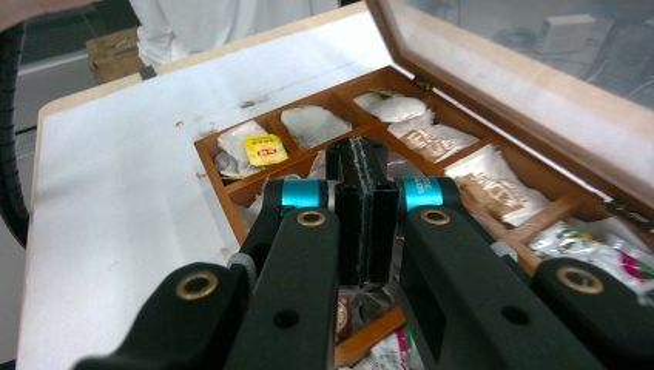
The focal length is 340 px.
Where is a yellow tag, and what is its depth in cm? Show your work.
Pixel: (264, 148)
Edges: (247, 155), (281, 144)
Apparent span = √((281 - 247)² + (155 - 144)²) = 36 px
True span ≈ 2.7 cm
Depth = focal length × true span / apparent span = 340 × 2.7 / 36 = 25.5 cm
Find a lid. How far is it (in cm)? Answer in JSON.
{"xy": [543, 63], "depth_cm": 16.8}
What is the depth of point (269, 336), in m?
0.05
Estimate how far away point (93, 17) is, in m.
2.03
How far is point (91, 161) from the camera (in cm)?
34.7
